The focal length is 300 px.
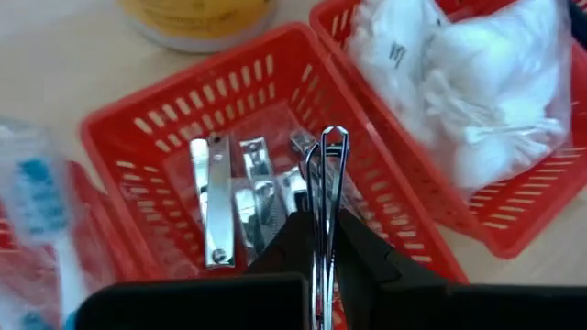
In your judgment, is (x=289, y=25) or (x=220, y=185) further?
(x=220, y=185)

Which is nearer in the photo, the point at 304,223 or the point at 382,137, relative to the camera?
the point at 304,223

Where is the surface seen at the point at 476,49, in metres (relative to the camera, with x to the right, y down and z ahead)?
(0.080, -0.052, 0.130)

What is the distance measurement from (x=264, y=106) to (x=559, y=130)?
0.550ft

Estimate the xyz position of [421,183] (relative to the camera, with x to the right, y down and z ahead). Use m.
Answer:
(0.063, 0.008, 0.149)

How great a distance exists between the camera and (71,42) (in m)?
0.198

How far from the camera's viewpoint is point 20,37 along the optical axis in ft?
0.642

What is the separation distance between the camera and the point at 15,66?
7.54 inches

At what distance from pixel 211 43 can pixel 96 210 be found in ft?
0.383

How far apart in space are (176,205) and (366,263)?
0.134 m

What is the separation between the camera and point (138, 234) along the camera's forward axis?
12.1 centimetres

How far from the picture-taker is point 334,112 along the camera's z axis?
155 mm

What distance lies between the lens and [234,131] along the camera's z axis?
186mm

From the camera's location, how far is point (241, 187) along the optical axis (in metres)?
0.176

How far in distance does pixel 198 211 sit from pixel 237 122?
59 mm

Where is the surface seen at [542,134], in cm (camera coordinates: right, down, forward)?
(13.3, -1.8, 15.8)

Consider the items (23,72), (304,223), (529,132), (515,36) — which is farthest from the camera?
(23,72)

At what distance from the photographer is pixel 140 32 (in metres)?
0.194

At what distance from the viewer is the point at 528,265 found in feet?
0.652

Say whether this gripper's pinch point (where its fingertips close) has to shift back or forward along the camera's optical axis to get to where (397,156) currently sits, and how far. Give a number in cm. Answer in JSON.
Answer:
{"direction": "forward", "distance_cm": 3.9}

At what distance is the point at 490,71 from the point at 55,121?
24.1 centimetres

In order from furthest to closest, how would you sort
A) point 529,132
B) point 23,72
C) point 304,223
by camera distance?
1. point 23,72
2. point 529,132
3. point 304,223

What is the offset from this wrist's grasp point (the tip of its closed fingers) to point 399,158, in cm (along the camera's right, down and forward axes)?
(4.2, -2.4, 3.9)

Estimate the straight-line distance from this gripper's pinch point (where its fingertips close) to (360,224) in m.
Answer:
0.021

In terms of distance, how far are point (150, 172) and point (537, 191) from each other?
0.210 meters

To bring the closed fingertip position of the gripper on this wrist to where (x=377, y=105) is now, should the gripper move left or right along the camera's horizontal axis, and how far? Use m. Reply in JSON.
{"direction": "right", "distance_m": 0.029}

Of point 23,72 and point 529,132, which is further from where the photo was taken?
point 23,72
